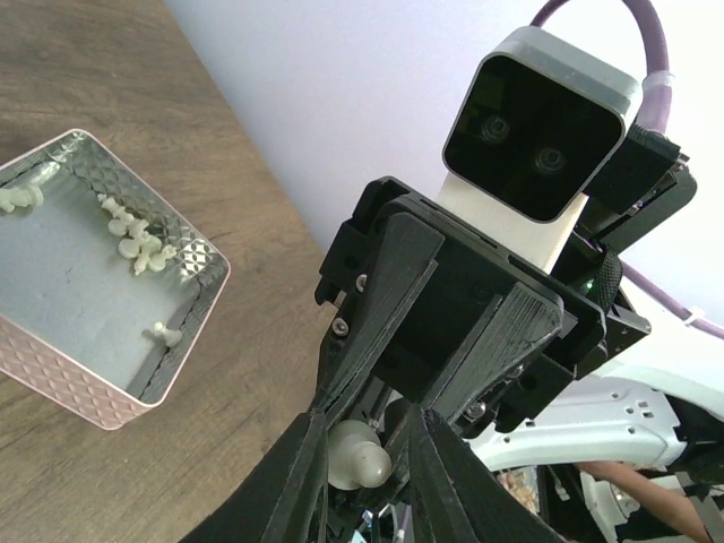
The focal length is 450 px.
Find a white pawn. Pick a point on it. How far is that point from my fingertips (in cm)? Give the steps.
Where the fingertips would meet: at (369, 436), depth ≈ 9.5 cm
White pawn: at (172, 336), depth ≈ 37.1 cm
Ahead = object depth - fingertip depth = 37.1 - 9.5 = 27.6 cm
Right of the fingertips ≈ -16.4 cm
Down from the fingertips ≈ 1.7 cm
Distance = √(ahead² + right² + down²) = √(27.6² + (-16.4)² + 1.7²) = 32.1 cm
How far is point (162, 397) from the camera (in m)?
0.303
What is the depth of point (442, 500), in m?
0.060
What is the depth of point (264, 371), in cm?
46.7
